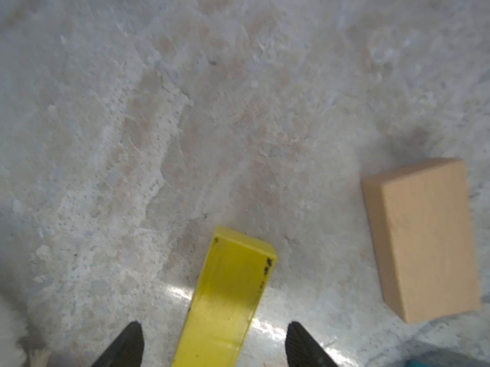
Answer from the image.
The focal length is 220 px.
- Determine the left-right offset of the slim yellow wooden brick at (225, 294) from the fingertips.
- right: 0.4 cm
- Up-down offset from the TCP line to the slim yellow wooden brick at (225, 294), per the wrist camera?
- up: 1.0 cm
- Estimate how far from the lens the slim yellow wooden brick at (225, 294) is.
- 9.8 cm
